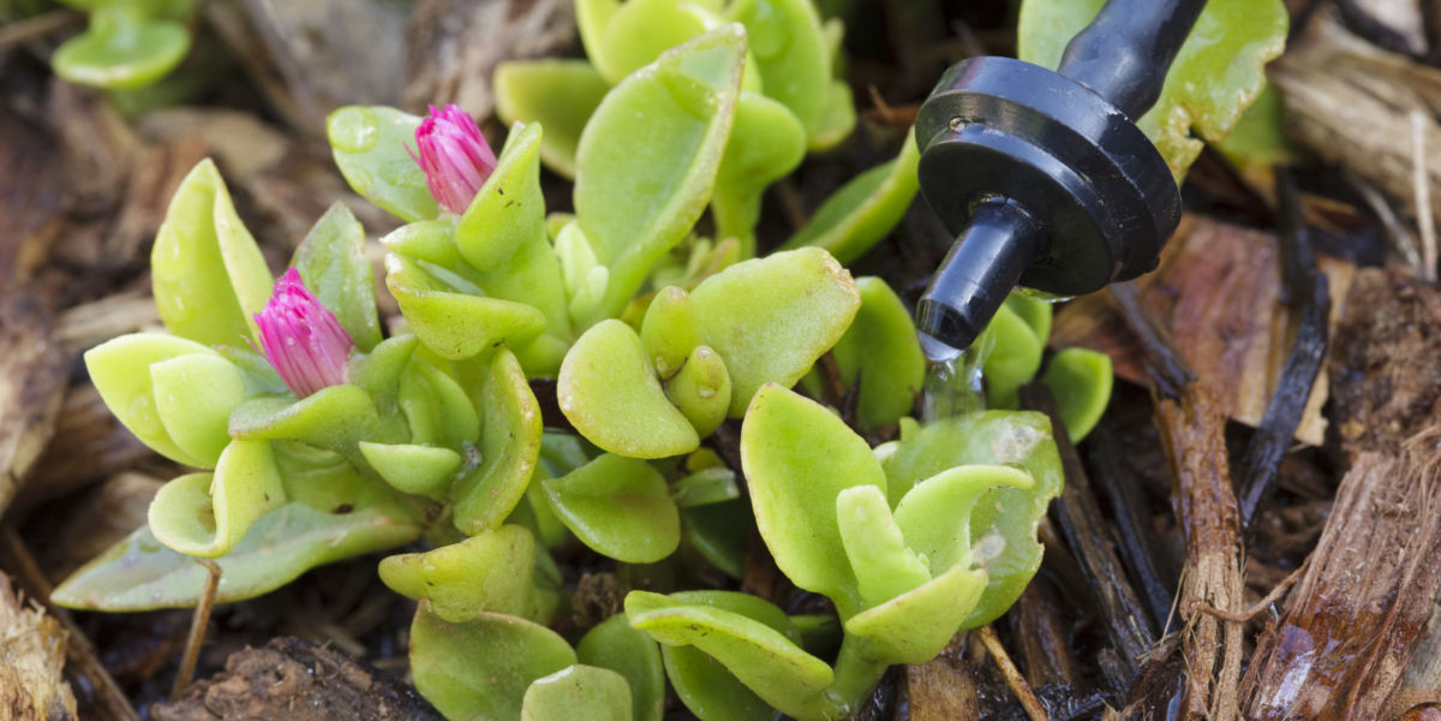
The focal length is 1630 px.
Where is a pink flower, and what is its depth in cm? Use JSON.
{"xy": [303, 338], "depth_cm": 9.1}
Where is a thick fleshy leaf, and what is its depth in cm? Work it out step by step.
Position in the image: (259, 554)
Opposite edges: (55, 600), (412, 507)
Apparent size = sqrt((412 - 55)**2 + (600 - 507)**2) = 369 px
Real size ~ 2.3 cm
Depth = focal length * real size / apparent size = 1630 * 2.3 / 369 = 10.2 cm
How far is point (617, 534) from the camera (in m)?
0.093
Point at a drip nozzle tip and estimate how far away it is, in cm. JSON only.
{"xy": [975, 279], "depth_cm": 8.4}
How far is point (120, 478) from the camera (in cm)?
12.0
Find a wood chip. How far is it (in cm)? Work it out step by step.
Position in the image: (1212, 319)
Opposite edges: (1062, 308), (1333, 319)
Apparent size = sqrt((1333 - 1062)**2 + (319 - 308)**2) = 271 px
Real size ~ 1.9 cm
Depth = focal length * real size / apparent size = 1630 * 1.9 / 271 = 11.4 cm
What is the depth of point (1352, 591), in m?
0.093
